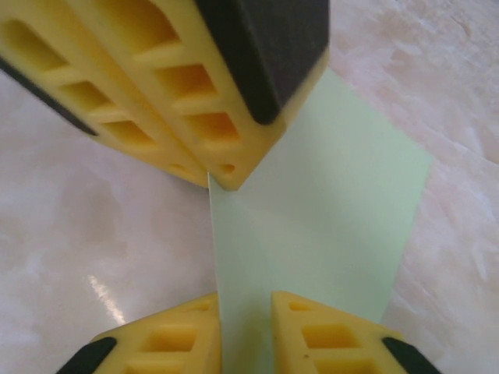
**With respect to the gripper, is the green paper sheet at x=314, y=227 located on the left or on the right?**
right

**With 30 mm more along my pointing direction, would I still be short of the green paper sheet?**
yes

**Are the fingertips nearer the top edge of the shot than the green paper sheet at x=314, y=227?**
no

